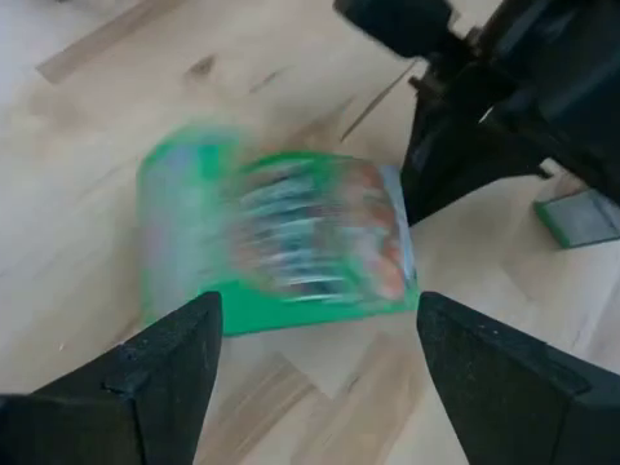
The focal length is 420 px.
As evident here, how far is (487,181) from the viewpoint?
226 mm

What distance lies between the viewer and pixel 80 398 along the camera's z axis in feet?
0.179

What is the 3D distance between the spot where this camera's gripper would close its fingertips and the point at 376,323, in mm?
134

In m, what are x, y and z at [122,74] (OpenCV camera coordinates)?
(-0.097, -0.081, 0.209)

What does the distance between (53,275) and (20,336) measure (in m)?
0.028

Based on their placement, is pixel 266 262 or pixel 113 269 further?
pixel 113 269

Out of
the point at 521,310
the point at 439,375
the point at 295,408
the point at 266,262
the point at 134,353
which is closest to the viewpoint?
the point at 134,353

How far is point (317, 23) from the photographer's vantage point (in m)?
0.272

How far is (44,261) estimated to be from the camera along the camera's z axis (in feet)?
0.572

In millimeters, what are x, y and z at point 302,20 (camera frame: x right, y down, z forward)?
(-5, -136, 268)

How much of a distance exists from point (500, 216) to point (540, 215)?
35mm

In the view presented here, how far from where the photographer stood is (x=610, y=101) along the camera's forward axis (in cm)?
14.6

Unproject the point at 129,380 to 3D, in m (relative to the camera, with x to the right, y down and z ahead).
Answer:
(-0.027, 0.022, 0.060)

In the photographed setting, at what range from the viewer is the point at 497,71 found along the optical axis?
190 millimetres

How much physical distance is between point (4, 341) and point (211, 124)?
139mm

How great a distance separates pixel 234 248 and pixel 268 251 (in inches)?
0.53

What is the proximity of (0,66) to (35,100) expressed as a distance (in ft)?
0.071

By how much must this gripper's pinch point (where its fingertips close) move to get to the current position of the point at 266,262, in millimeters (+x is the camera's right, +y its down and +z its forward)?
(-20, -8, 55)

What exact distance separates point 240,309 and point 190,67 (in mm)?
143

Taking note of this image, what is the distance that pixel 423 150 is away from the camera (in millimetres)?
221

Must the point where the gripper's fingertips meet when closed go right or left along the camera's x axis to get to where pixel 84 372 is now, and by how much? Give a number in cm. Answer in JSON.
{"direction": "left", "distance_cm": 3.8}

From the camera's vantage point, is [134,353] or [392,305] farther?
[392,305]

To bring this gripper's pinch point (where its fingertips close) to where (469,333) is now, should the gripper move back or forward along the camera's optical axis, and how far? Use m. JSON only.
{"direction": "back", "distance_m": 0.027}

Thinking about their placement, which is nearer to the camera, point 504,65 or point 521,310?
point 504,65

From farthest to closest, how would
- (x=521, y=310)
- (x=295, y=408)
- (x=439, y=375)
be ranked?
(x=521, y=310) > (x=295, y=408) > (x=439, y=375)

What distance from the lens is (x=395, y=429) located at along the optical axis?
0.742ft

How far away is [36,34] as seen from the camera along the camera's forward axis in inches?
7.69
